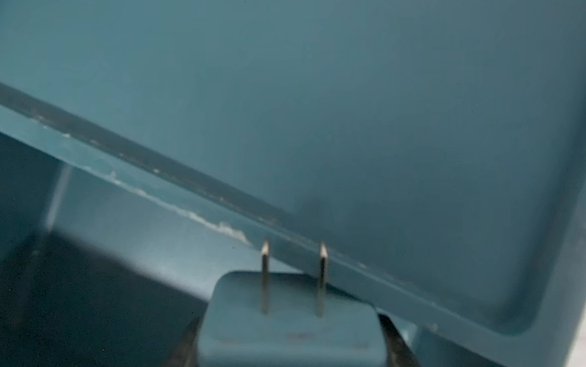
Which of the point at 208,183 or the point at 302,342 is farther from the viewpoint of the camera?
the point at 208,183

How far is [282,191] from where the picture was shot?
0.095 metres

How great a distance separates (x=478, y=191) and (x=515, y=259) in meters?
0.019

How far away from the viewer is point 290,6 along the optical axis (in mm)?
94

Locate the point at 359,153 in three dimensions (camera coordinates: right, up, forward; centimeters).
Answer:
(1.9, 0.8, 9.5)

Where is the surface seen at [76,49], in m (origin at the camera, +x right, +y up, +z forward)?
(-0.063, 0.037, 0.094)

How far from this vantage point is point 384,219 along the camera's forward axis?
9.5cm

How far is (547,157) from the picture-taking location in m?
0.093

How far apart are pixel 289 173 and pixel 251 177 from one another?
11 millimetres

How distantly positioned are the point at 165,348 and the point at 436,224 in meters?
0.229

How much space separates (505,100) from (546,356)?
6.2 centimetres

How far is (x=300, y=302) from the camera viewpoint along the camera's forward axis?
0.083 m

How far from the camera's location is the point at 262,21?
94 millimetres

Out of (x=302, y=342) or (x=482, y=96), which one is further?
(x=482, y=96)

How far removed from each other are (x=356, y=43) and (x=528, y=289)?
0.256 ft

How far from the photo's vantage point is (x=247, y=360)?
0.072m

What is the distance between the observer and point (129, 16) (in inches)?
3.68

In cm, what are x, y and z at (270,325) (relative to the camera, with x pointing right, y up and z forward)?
(-0.5, -2.8, 7.6)

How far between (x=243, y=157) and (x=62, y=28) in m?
0.064

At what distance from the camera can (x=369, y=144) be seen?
0.312 ft
